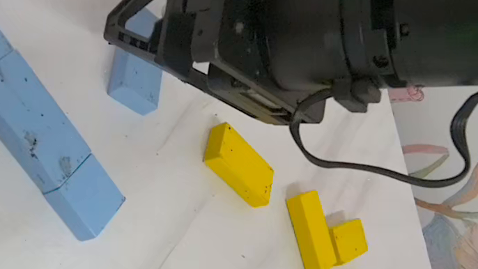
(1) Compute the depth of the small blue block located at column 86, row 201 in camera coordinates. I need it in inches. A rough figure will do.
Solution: From the lens, the small blue block located at column 86, row 201 is about 9 inches away.
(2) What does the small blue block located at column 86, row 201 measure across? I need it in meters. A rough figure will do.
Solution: The breadth of the small blue block located at column 86, row 201 is about 0.03 meters.
